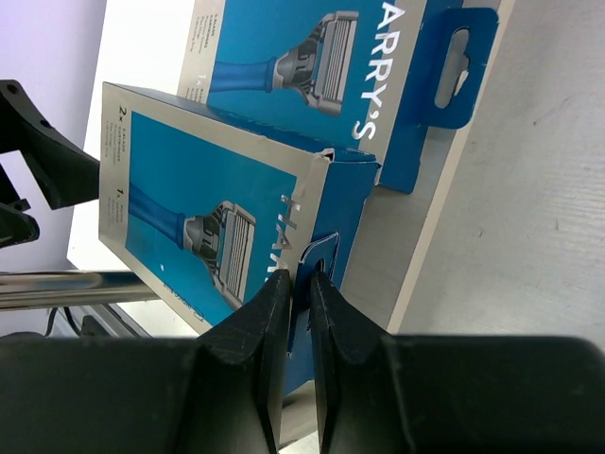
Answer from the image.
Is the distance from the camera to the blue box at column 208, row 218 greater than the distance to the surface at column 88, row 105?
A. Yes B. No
B
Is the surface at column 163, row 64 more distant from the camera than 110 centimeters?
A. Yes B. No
B
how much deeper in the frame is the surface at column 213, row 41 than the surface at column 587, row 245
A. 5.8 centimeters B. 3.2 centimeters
A
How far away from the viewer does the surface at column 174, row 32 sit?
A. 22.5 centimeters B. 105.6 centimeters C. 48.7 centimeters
C
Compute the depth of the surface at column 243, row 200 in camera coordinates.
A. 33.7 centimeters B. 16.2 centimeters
B
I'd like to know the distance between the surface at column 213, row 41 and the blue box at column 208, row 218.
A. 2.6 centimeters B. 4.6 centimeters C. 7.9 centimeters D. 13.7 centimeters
D
